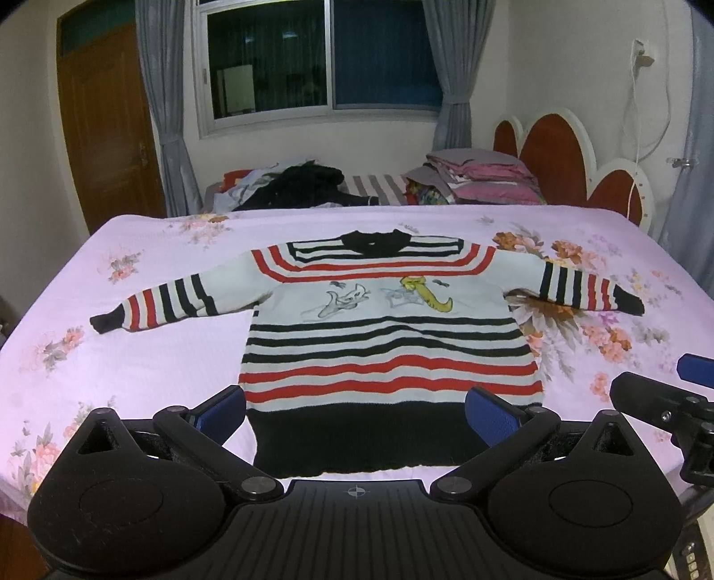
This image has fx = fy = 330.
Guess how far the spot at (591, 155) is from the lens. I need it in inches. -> 44.5
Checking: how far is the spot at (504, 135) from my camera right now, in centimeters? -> 183.8
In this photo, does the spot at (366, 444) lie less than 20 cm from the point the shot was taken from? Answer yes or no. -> No.
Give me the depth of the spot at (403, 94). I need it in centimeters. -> 189.3
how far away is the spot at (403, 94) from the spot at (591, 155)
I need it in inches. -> 51.4
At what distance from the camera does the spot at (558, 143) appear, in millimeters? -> 1320
